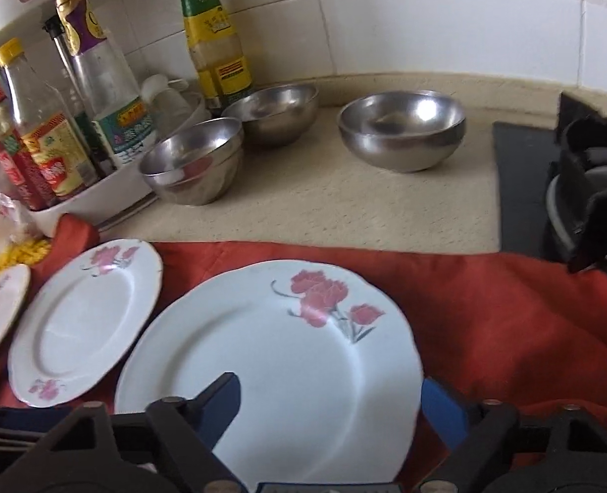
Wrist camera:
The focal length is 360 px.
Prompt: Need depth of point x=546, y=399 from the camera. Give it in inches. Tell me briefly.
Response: Approximately 5.1in.

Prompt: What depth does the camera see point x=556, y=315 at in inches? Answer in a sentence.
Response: The depth is 6.2in.

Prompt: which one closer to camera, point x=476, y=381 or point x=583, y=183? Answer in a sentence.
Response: It's point x=476, y=381.

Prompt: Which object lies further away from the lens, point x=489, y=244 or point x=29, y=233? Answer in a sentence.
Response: The farther one is point x=29, y=233.

